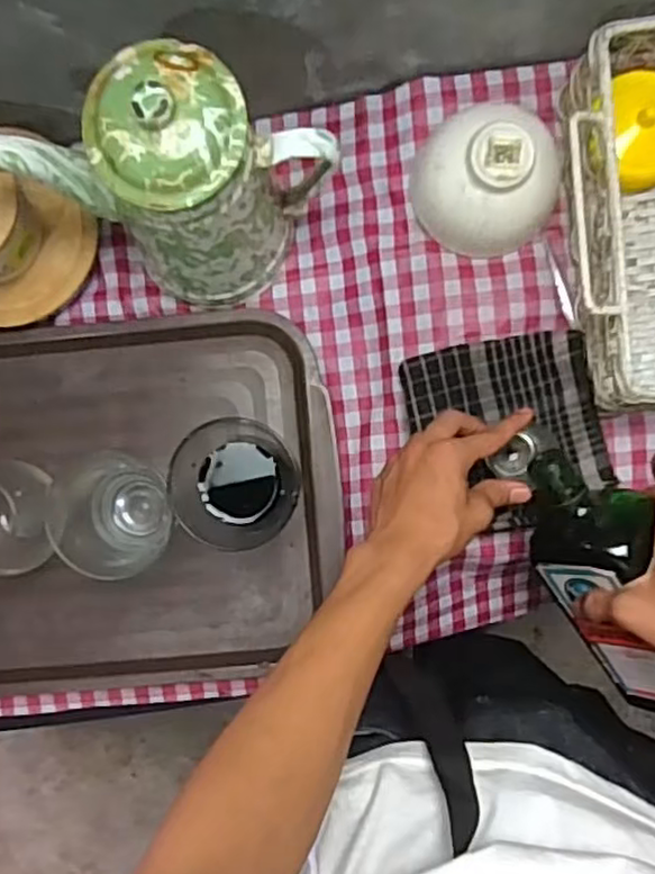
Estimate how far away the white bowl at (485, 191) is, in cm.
54.5
